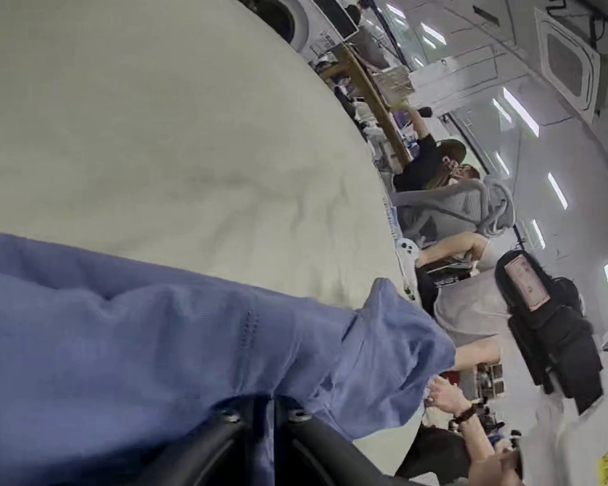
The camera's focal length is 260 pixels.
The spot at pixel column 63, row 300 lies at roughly 0.053 m from the camera.
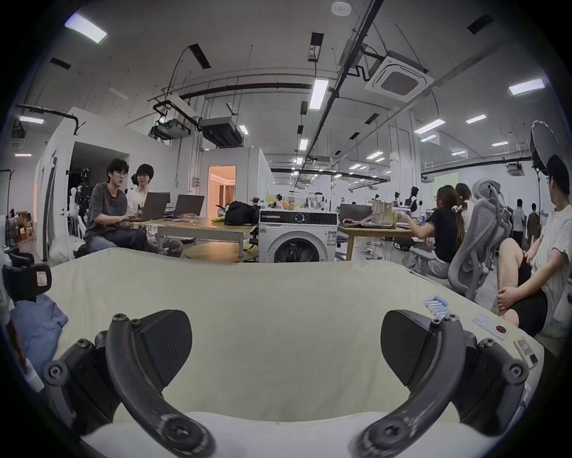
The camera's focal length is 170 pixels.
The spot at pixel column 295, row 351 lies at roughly 0.301 m from the camera.
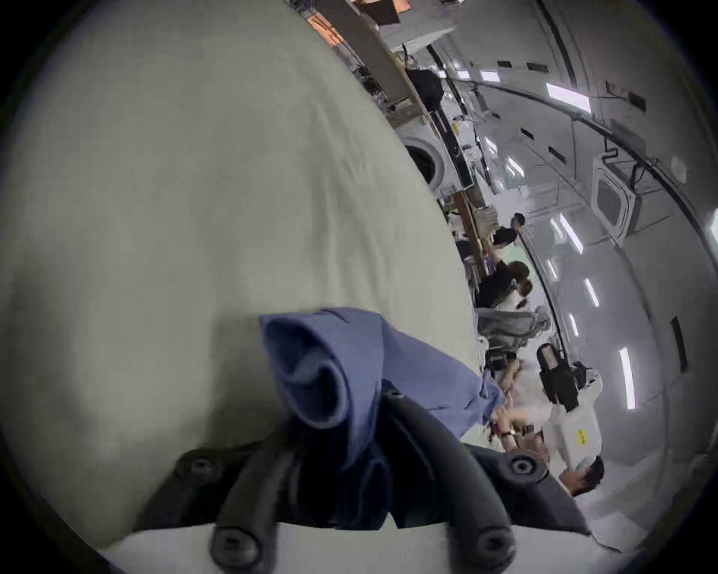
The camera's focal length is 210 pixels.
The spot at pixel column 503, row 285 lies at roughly 1.525 m from the camera.
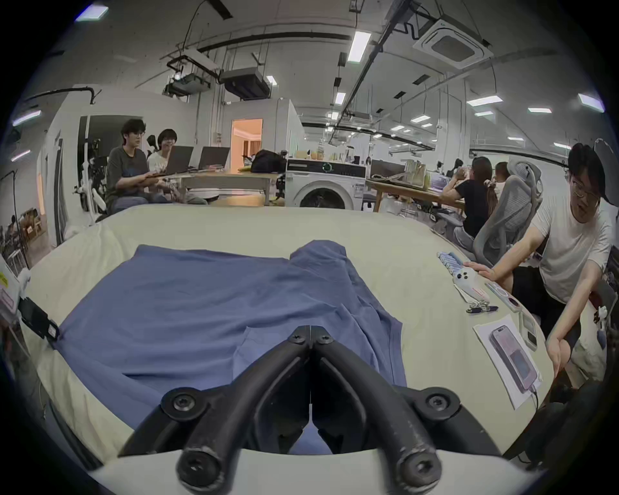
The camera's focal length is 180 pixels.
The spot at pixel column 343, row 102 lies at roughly 5.774 m from the camera.
